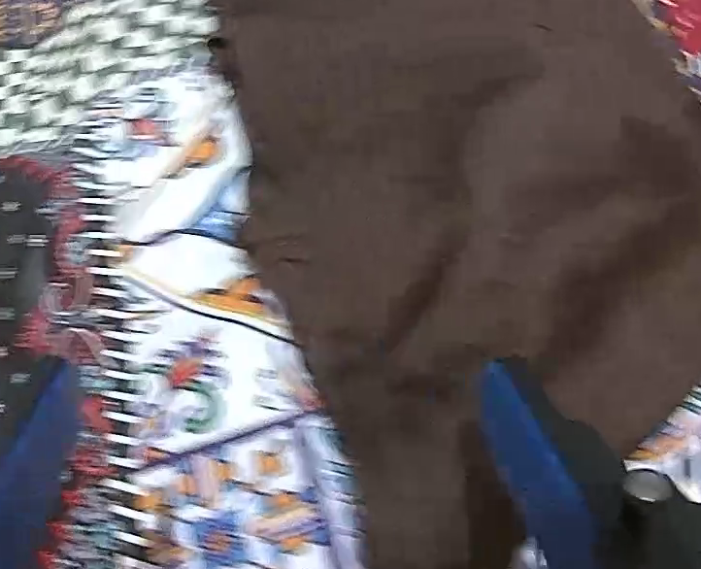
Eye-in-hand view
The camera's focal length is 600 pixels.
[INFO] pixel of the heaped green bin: Not in this picture.
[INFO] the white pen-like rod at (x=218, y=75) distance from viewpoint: Not in this picture.
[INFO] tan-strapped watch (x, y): No tan-strapped watch in view.
[INFO] dark brown garment position in the image: (x=473, y=124)
[INFO] sensor-to-spot at pixel (x=396, y=254) distance: 21.4 cm.
[INFO] nearest to cam (the spot at pixel (x=633, y=490)|the spot at pixel (x=341, y=24)): The spot at pixel (x=633, y=490).
